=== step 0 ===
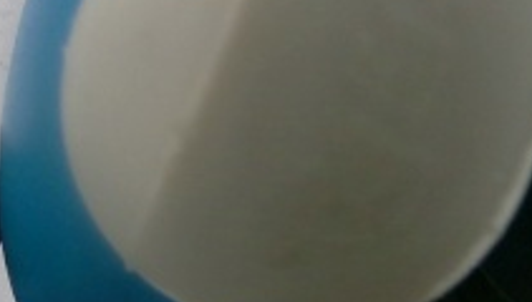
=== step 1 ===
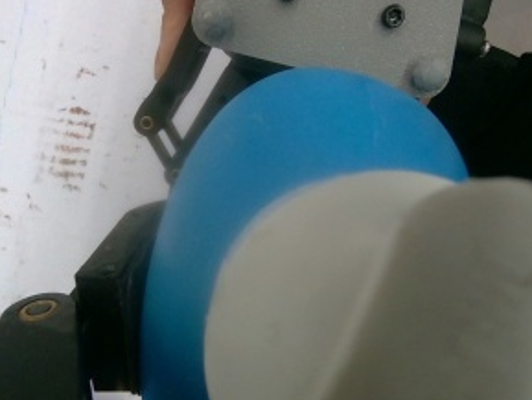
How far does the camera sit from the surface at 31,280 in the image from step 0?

Approximately 78 mm

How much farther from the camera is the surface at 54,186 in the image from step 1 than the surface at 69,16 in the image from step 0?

271 mm

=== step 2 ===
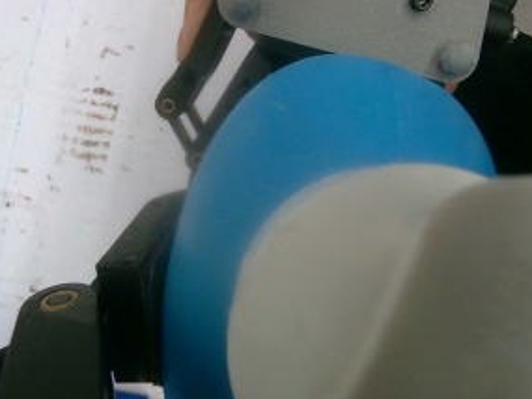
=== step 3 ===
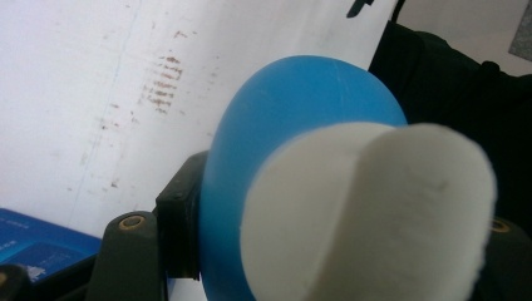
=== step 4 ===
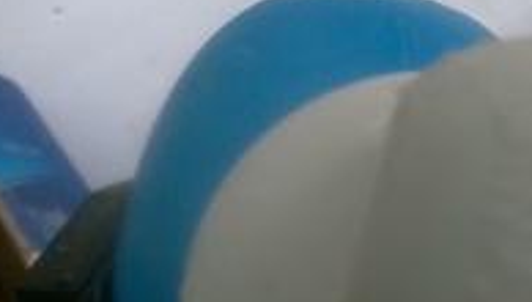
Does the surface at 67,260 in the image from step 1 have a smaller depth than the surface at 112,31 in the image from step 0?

No

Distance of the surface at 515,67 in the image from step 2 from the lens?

Approximately 426 mm

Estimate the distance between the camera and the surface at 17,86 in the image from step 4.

Approximately 430 mm

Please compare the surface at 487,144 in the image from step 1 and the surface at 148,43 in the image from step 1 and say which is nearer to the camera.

The surface at 148,43 in the image from step 1

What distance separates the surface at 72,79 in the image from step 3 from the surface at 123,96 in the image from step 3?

Approximately 68 mm

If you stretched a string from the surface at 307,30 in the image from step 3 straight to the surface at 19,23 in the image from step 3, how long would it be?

Approximately 360 mm

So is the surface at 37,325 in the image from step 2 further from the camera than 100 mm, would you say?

No

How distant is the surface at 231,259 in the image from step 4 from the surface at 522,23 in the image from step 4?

Approximately 429 mm

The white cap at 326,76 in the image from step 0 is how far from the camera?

Approximately 61 mm

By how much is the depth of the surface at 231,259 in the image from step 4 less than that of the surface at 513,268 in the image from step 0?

23 mm

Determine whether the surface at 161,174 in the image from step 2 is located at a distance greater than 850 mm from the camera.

No

